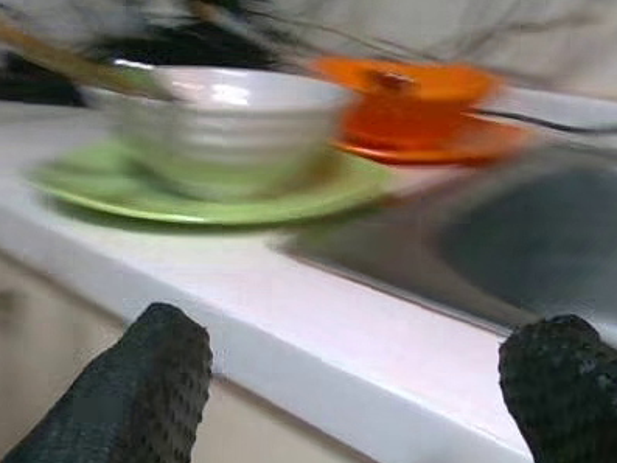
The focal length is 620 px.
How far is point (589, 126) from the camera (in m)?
0.650
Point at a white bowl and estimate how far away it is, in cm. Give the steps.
Pixel: (244, 131)
Edge pixels: (116, 127), (328, 141)
Size in pixels = sqrt((328 - 116)^2 + (141 - 127)^2) = 212 px
Physical size ≈ 12.3 cm
Depth = focal length * physical size / size in pixels = 620 * 12.3 / 212 = 36.0 cm
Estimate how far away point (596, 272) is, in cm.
58.1
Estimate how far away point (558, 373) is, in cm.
8.5
